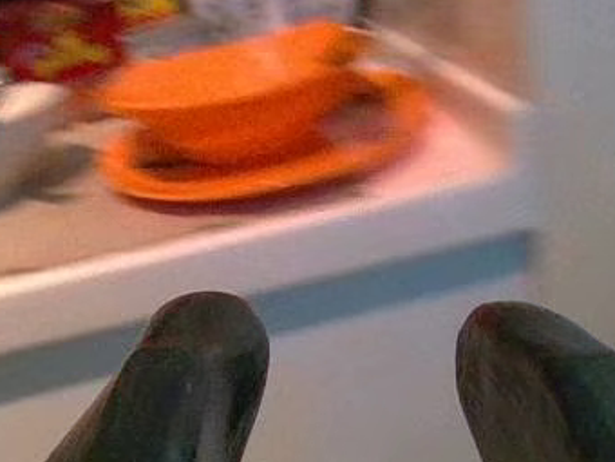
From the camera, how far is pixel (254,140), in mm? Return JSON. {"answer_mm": 418}
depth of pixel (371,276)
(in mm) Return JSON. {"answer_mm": 367}
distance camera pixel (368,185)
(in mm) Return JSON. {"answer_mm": 376}
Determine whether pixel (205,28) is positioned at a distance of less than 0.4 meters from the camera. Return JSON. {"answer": false}
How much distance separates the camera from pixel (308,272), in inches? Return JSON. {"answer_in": 14.0}
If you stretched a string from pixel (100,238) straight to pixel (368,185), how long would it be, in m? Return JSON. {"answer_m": 0.152}
